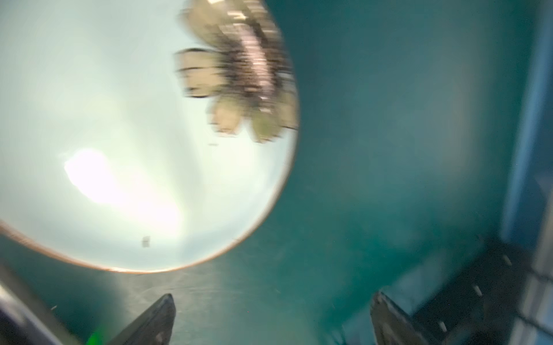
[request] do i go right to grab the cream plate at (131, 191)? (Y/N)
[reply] N
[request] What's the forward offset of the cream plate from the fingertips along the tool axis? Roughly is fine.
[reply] ~61 mm
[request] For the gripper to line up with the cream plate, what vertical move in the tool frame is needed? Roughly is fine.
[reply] up 27 mm
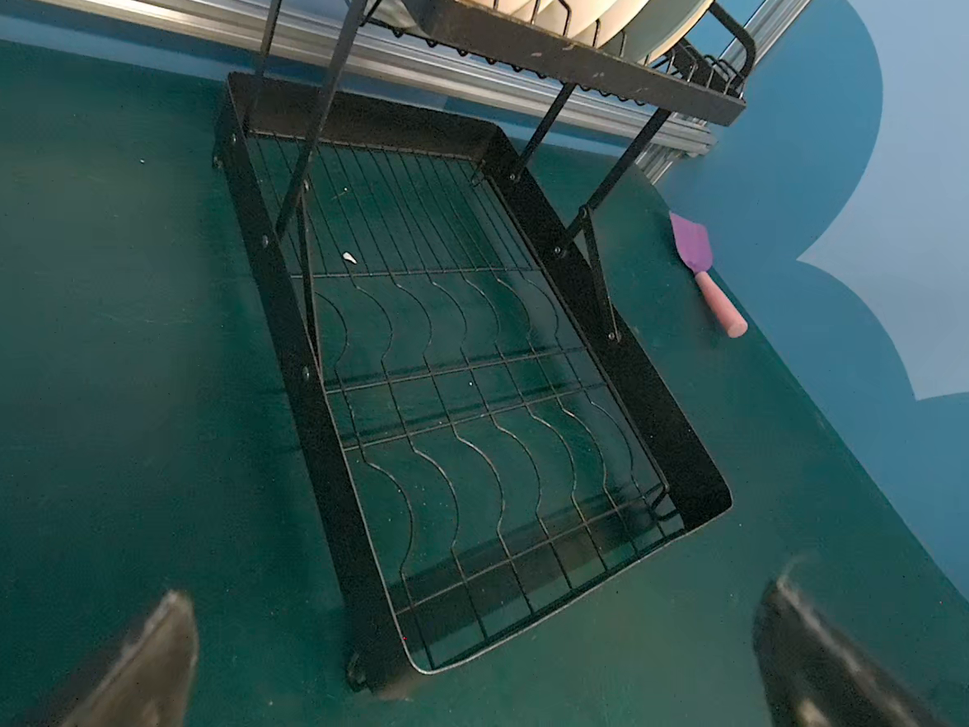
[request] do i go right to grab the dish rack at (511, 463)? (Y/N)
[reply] Y
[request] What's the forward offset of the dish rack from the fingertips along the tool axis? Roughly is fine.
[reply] ~251 mm
